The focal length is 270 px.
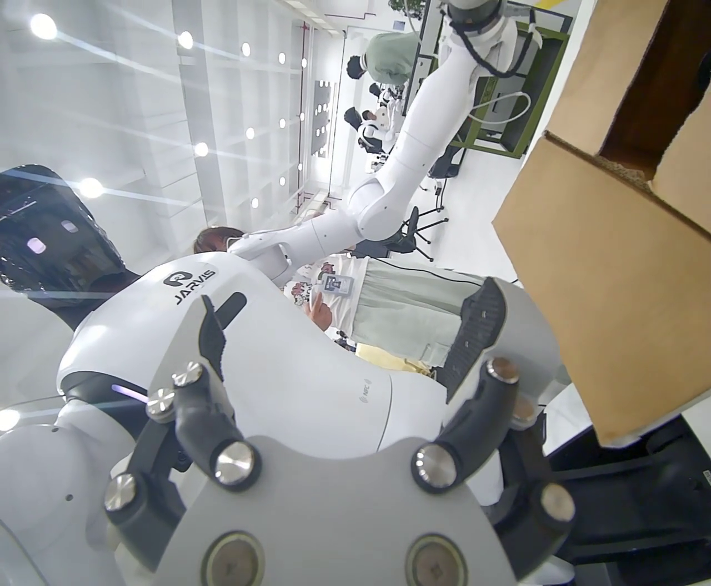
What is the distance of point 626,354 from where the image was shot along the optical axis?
147 millimetres

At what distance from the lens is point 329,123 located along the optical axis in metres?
5.87

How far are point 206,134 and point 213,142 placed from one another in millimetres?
154

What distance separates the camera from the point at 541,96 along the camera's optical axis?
1336 millimetres

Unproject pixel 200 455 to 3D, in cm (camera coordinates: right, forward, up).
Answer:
(-3.3, 5.9, -3.9)

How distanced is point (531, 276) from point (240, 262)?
391mm

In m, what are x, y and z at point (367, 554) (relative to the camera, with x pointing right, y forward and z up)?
(0.004, 0.045, -0.048)

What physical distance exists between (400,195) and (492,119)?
5.499 ft

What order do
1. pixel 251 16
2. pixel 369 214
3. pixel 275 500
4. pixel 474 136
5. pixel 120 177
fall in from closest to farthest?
pixel 275 500 < pixel 369 214 < pixel 474 136 < pixel 120 177 < pixel 251 16

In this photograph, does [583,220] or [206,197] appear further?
[206,197]

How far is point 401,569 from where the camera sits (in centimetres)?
4.3

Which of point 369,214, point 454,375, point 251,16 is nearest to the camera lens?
point 454,375

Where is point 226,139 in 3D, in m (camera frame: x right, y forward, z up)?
(-2.063, 4.557, 2.561)

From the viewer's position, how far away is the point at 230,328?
0.35 meters

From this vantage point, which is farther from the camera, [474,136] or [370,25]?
[370,25]

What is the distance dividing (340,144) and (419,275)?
5.75 m

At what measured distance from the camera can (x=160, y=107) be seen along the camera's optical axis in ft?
11.60

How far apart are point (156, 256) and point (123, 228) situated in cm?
65.8

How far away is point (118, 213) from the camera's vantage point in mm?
3469

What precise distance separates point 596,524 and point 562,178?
686 mm

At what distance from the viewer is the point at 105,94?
291.6 cm

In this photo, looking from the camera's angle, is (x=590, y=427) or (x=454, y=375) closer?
(x=454, y=375)

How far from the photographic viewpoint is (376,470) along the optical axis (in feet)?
0.18
